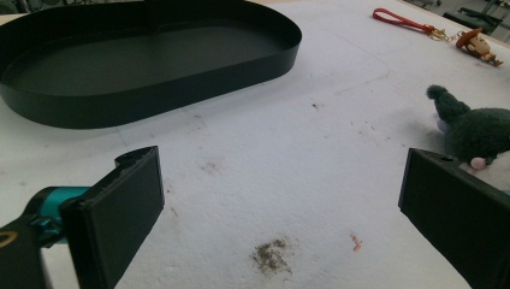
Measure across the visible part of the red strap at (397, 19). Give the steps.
Actual size: about 12.0 cm
Endpoints: (374, 12), (430, 30)
Apparent size = sqrt((430 - 374)^2 + (30 - 12)^2) = 59 px
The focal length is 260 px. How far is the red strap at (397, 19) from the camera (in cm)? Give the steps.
Distance from the camera = focal length * actual size / apparent size = 260 * 12.0 / 59 = 52.9 cm
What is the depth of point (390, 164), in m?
0.21
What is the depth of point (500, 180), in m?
0.17
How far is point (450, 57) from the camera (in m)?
0.43
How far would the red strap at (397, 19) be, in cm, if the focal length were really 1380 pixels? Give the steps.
Distance from the camera = focal length * actual size / apparent size = 1380 * 12.0 / 59 = 280.7 cm
